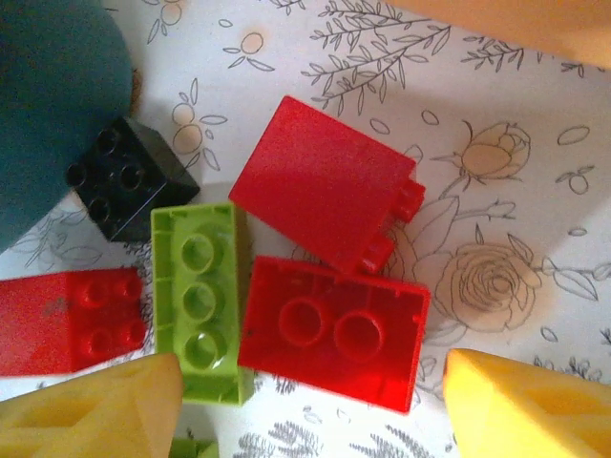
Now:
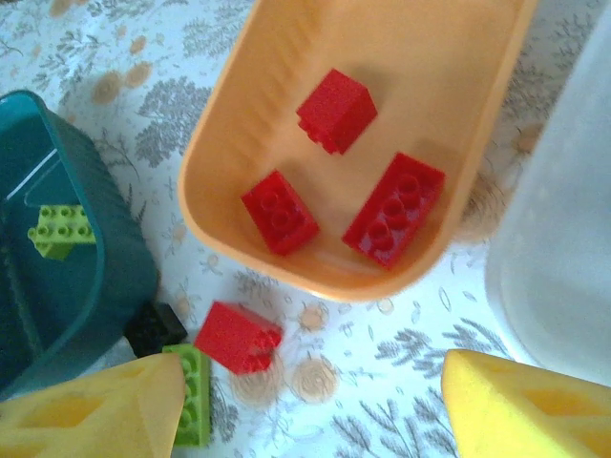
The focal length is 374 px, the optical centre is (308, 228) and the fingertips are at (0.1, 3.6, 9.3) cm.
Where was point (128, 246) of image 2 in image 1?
out of view
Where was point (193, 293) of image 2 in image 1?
[209, 111]
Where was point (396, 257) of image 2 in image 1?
out of view
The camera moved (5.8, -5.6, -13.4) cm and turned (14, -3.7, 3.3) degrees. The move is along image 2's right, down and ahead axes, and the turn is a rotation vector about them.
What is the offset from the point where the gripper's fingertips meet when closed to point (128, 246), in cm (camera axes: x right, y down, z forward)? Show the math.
In image 1: out of view, so can't triangulate
Estimated depth ≈ 26.4 cm
Right of the camera = (x - centre x) · depth / focal length = (128 - 308) · 26.4 / 374 = -12.7 cm
Down from the camera = (y - centre y) · depth / focal length = (246 - 228) · 26.4 / 374 = 1.3 cm
Offset = (right, down, depth) - fingertips = (-12.7, 1.3, 26.4) - (0.1, 3.6, 9.3) = (-12.8, -2.3, 17.1) cm
Between the fingers? no
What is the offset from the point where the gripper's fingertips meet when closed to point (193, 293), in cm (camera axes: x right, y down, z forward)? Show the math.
In image 1: (209, 111)
Lens distortion: small
Without the rotation = (209, 111) rotated by (-14, 3.7, -3.3) degrees = (234, 212)
Shift in y = 212 - 293 = -81 px
Pixels from centre = 212 - 228 = -16 px
Depth = (focal length · move down - pixels from centre · move ahead) / shift = (374 · (-5.6) - (-16) · (-13.4)) / (-81) = (-2094.4 - 214.4) / (-81) = -2308.8 / (-81) = 28.5 cm
Right of the camera = (x - centre x) · depth / focal length = (193 - 308) · 28.5 / 374 = -8.8 cm
Down from the camera = (y - centre y) · depth / focal length = (293 - 228) · 28.5 / 374 = 5.0 cm
Offset = (right, down, depth) - fingertips = (-8.8, 5.0, 28.5) - (0.1, 3.6, 9.3) = (-8.9, 1.4, 19.2) cm
Between the fingers? no
